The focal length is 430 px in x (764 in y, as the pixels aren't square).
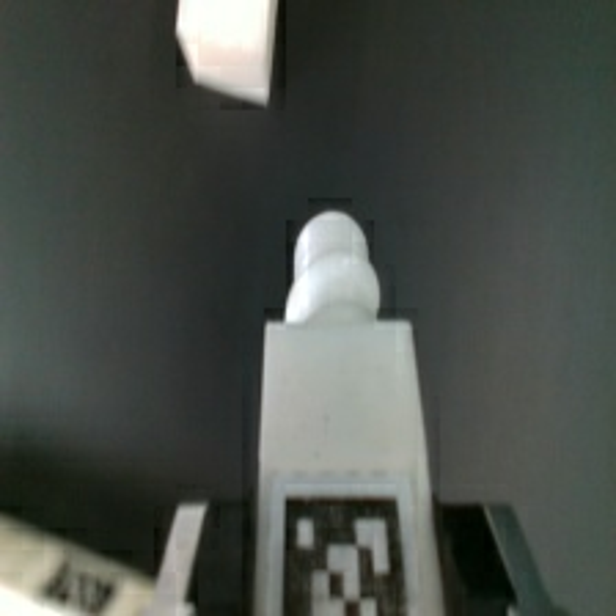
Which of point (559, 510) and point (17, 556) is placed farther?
point (559, 510)

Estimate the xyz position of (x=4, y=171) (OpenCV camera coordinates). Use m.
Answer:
(-0.123, -0.029, 0.173)

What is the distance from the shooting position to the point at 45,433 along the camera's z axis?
0.564 feet

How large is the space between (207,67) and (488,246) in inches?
4.83

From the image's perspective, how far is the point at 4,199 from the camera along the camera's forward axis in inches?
6.80

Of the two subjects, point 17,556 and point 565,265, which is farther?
point 565,265

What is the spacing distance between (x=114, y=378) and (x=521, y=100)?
0.182 metres

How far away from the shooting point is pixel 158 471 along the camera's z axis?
6.84 inches

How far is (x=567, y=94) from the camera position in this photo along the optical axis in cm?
19.0

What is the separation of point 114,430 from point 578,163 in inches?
8.09

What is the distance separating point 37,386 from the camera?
172 mm

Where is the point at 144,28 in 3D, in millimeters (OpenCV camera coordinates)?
(-69, -63, 178)

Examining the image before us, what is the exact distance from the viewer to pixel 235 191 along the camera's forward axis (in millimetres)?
179

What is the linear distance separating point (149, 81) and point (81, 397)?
0.077 m

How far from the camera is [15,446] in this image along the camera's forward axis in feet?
0.561

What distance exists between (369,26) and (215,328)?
97mm

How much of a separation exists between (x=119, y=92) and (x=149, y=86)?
0.039 feet

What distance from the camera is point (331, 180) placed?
182mm

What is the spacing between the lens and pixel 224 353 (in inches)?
6.96

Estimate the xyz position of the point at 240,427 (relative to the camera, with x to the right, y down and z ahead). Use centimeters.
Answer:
(-2.9, 2.8, 17.6)
